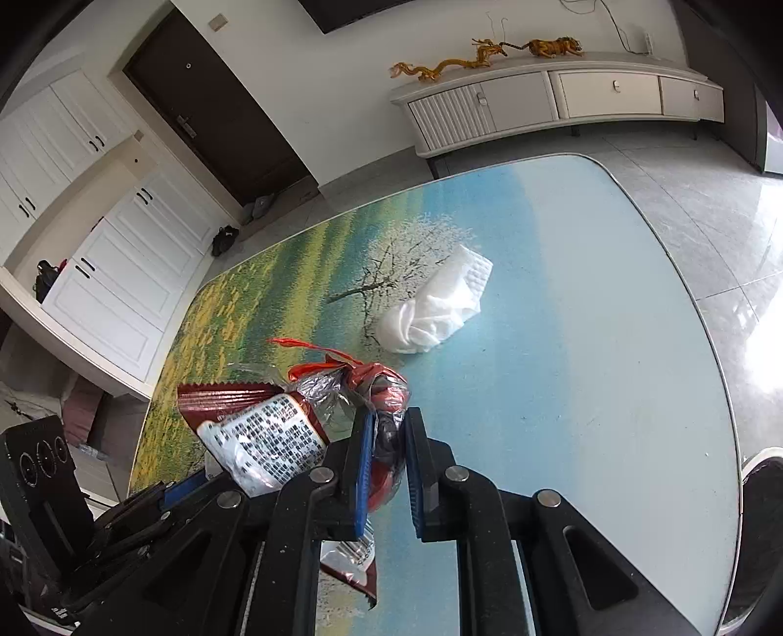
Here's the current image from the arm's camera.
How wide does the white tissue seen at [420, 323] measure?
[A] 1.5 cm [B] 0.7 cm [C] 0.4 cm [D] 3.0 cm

D

